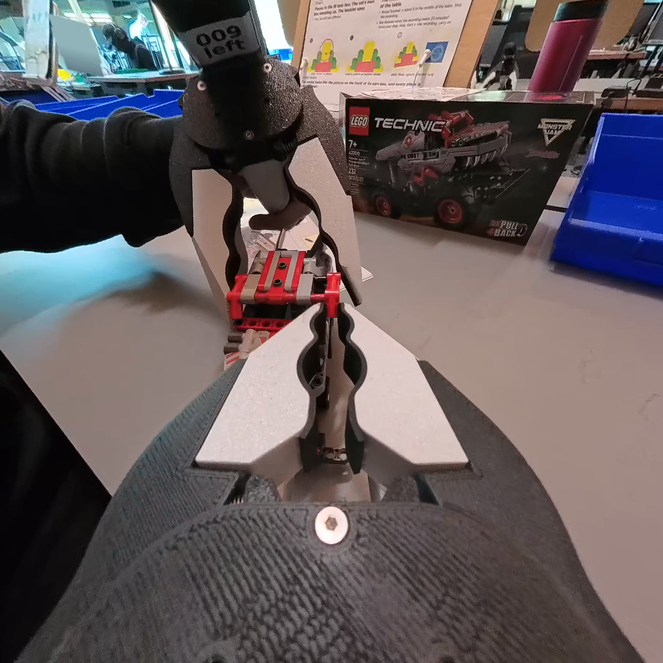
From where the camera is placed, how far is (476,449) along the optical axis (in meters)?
0.067

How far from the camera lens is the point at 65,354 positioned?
25.0 centimetres

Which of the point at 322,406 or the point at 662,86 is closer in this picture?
the point at 322,406

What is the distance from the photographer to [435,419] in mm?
74

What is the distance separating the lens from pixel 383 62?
0.435 m

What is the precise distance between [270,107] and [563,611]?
225mm

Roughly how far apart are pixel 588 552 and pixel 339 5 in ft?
2.384

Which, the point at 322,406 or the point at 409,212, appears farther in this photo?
the point at 409,212

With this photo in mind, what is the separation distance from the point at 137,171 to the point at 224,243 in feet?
0.511

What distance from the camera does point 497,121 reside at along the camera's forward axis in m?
0.294

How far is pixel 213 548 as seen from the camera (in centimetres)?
4.7

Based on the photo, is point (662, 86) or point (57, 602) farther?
point (662, 86)

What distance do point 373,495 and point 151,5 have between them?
19.598 feet

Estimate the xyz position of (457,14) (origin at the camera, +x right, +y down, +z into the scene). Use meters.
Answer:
(0.169, -0.427, 0.375)

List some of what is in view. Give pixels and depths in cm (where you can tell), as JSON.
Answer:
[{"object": "model", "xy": [279, 283], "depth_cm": 15.9}, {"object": "paper booklet", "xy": [258, 237]}, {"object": "blue bin", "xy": [617, 201], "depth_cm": 43.1}]

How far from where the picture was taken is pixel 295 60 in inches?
20.35

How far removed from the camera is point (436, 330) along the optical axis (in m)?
0.255

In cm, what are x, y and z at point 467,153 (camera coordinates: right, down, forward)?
(15.8, -20.7, 32.3)
